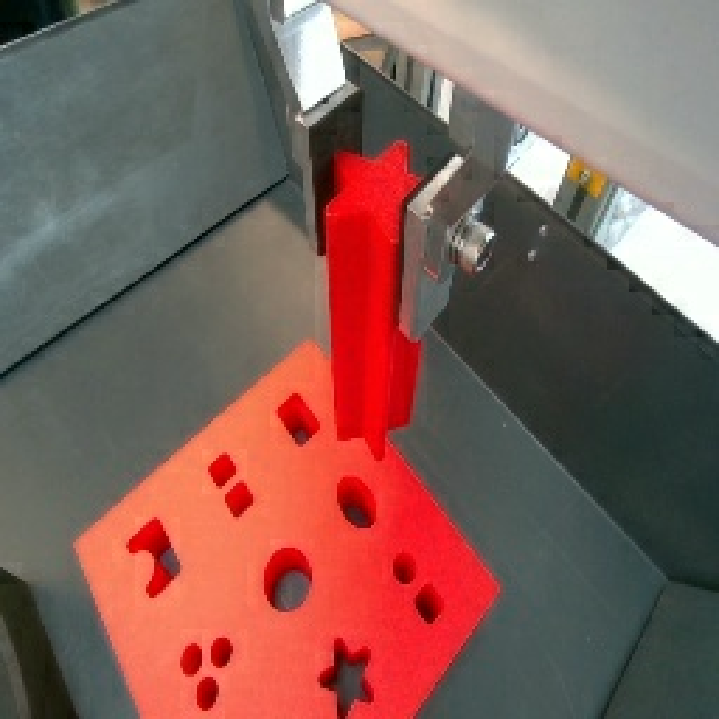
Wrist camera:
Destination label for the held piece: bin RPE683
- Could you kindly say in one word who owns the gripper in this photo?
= Unknown
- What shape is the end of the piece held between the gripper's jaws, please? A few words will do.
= A six-pointed star
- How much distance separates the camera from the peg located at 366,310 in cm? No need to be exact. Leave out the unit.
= 14
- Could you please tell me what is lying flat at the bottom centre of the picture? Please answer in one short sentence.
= It is a red board with holes of various shapes cut into it.
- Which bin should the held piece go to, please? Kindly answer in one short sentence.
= The held piece should go to bin RPE683.
